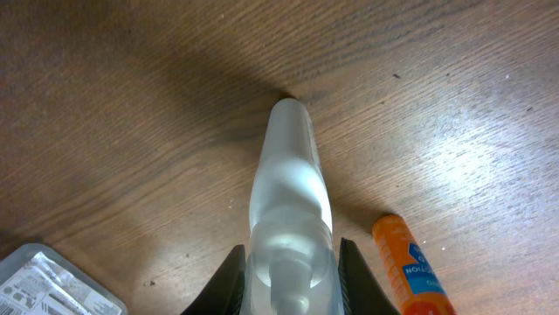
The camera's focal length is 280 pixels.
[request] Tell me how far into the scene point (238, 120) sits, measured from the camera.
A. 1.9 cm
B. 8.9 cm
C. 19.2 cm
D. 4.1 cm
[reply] C.
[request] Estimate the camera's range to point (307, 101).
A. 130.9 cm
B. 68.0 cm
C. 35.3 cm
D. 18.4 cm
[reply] D.
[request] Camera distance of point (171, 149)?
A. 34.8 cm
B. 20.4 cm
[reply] B.
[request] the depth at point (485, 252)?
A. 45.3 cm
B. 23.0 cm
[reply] B.
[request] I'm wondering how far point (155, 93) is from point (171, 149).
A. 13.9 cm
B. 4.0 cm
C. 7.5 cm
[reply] B.
